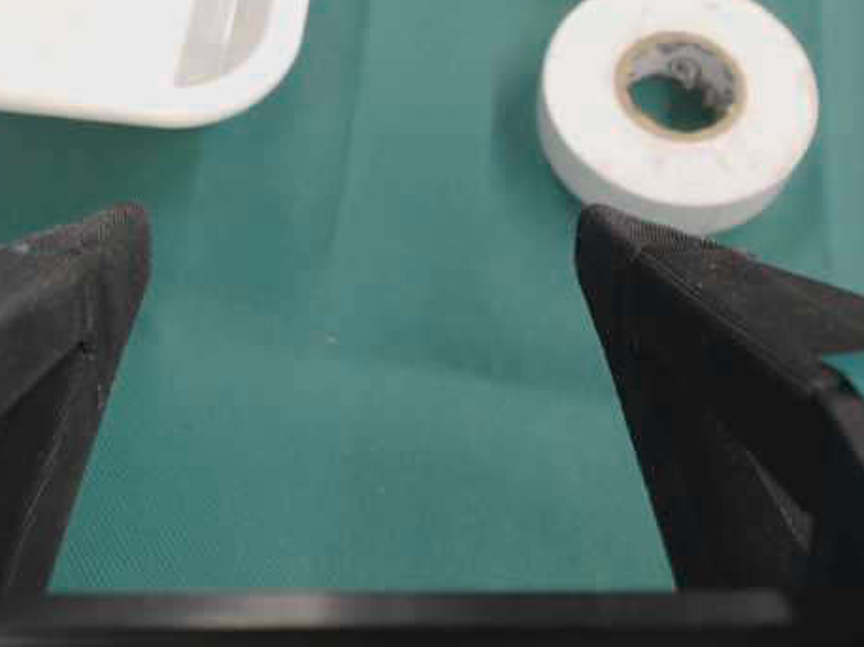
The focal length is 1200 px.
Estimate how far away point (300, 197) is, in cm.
34.6
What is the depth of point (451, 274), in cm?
33.4
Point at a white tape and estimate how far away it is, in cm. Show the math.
Pixel: (695, 33)
Edges: (546, 64), (811, 139)
Span in the image = sqrt((811 - 546)**2 + (139 - 64)**2) = 275 px
Actual span ~ 7.6 cm
Distance = focal length * actual span / span in the image = 1200 * 7.6 / 275 = 33.2 cm
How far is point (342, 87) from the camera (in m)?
0.36
